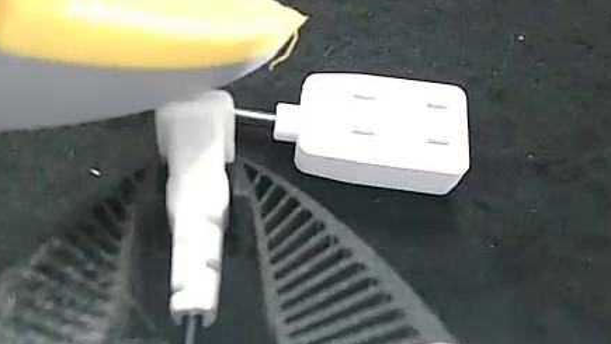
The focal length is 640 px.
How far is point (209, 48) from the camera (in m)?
0.107
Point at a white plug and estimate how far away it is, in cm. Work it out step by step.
Location: (195, 193)
Opposite edges: (167, 211), (228, 207)
Span in the image = √((228 - 167)² + (211 - 207)²) = 61 px
Actual span ≈ 1.1 cm
Distance = focal length · actual span / span in the image = 640 · 1.1 / 61 = 11.5 cm
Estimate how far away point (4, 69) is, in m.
0.085
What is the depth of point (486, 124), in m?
0.211
